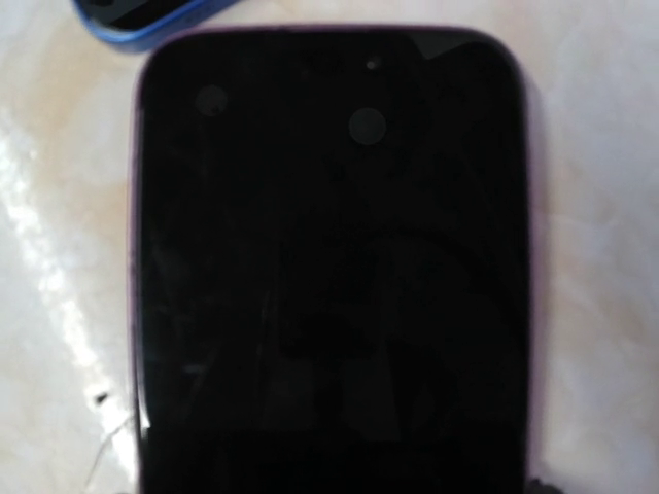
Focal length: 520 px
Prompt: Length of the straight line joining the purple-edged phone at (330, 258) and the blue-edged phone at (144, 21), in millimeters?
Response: 58 millimeters.

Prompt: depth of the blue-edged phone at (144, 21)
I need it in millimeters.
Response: 94 millimeters.

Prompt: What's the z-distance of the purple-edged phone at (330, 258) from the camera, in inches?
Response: 3.5 inches.

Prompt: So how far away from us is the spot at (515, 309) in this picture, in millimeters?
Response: 88 millimeters.

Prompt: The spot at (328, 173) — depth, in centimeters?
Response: 8.9 centimeters.

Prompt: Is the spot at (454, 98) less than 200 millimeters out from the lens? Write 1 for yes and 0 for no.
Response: 1

